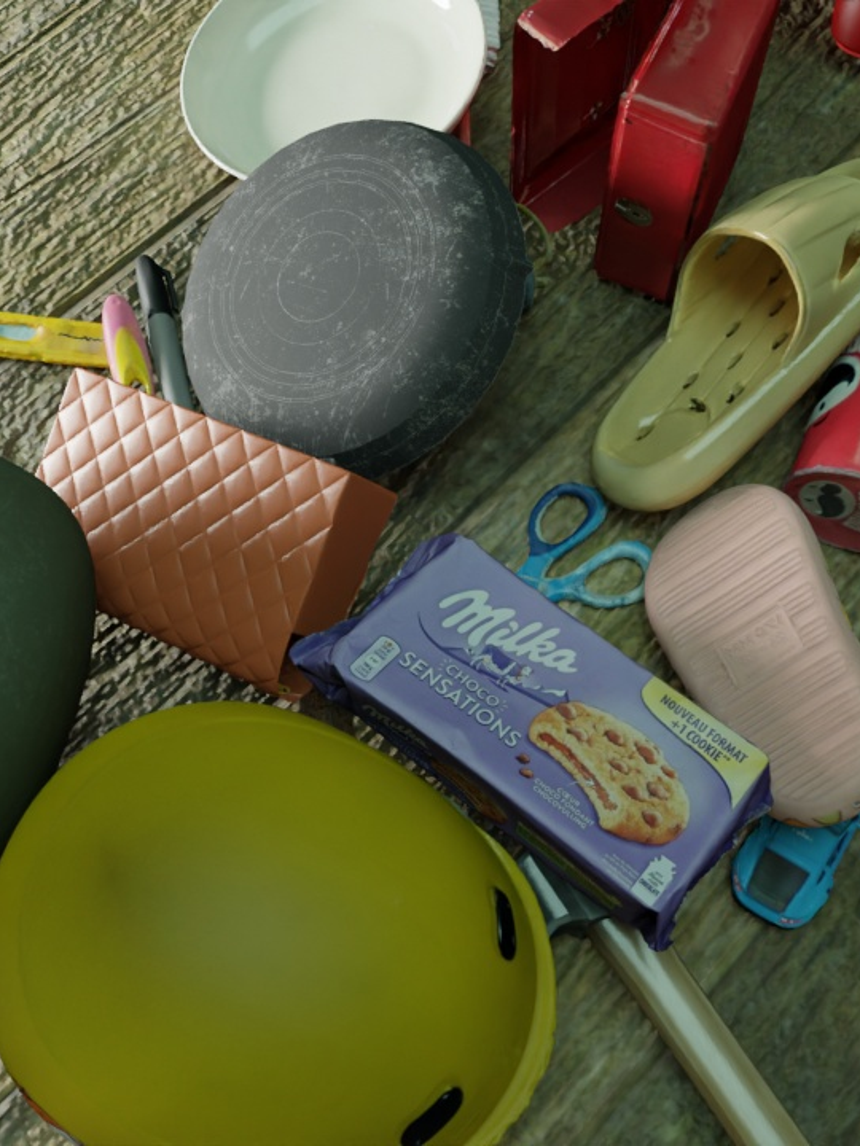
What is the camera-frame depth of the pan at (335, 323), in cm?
73.6
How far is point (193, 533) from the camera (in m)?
0.673
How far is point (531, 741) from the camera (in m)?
0.618
